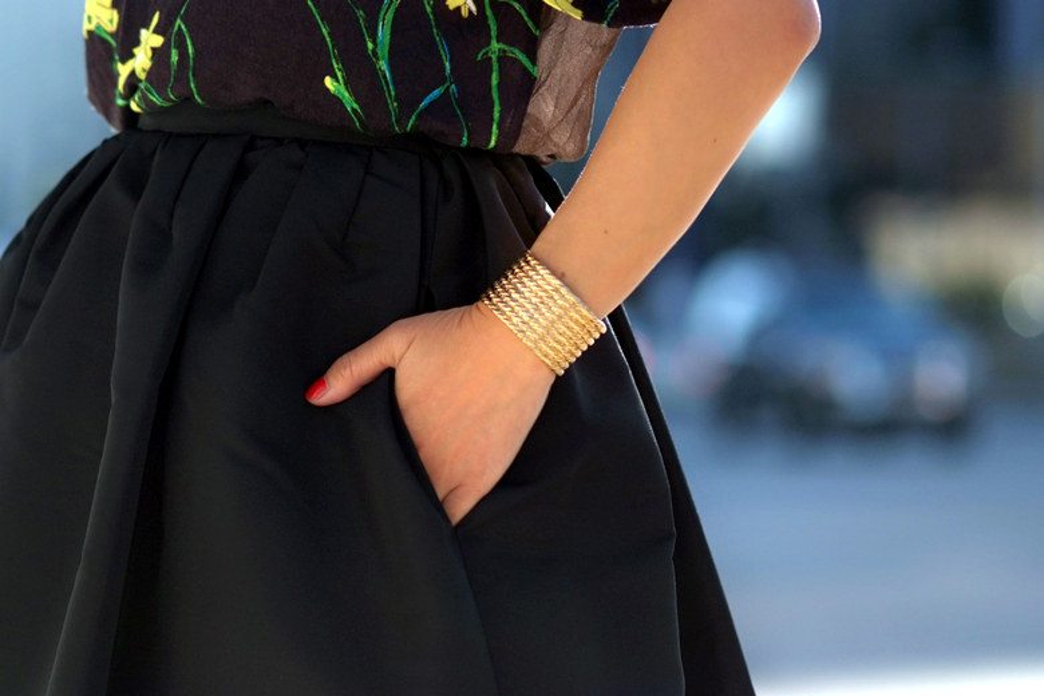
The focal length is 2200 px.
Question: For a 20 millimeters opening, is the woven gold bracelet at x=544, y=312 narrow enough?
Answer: nope

